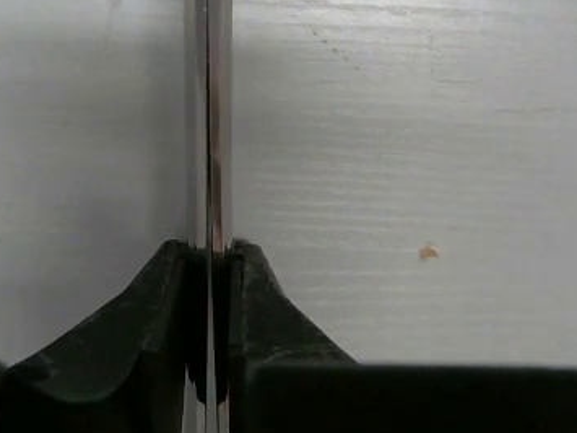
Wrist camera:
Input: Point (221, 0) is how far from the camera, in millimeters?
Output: 135
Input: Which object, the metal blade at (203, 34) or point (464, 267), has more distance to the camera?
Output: point (464, 267)
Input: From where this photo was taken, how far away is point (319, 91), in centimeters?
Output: 14.3
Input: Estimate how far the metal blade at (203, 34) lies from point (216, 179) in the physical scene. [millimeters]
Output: 33
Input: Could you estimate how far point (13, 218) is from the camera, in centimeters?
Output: 14.3
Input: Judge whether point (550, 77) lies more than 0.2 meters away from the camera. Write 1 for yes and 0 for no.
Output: 0
